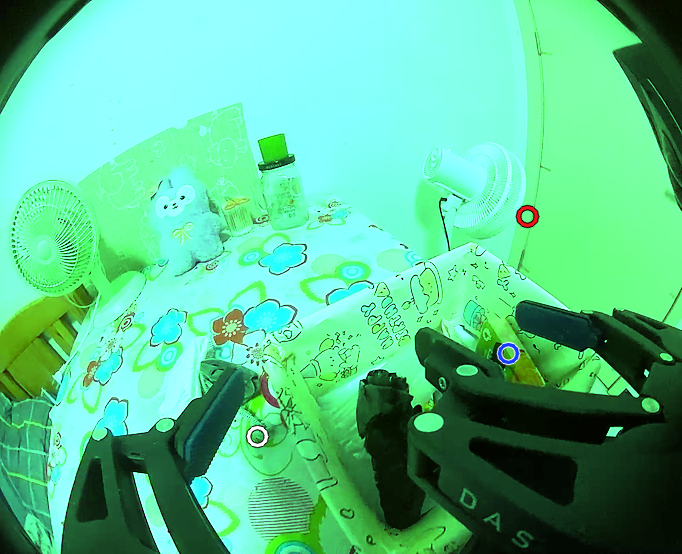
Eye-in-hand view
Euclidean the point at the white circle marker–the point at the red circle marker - 49 in
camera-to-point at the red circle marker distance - 36 in
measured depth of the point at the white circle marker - 8 in
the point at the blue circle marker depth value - 6 in
